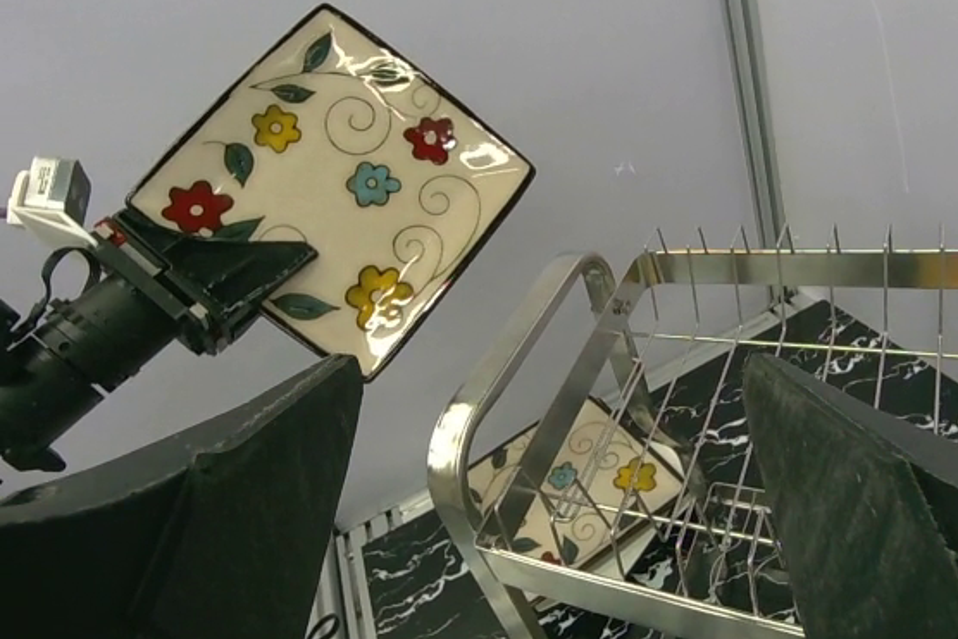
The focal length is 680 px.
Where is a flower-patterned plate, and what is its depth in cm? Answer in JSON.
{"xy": [335, 147], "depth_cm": 50.2}
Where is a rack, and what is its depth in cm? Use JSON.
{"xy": [726, 581], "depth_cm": 65.4}
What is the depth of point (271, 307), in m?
0.466
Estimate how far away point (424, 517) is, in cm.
83.9
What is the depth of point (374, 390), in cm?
85.0
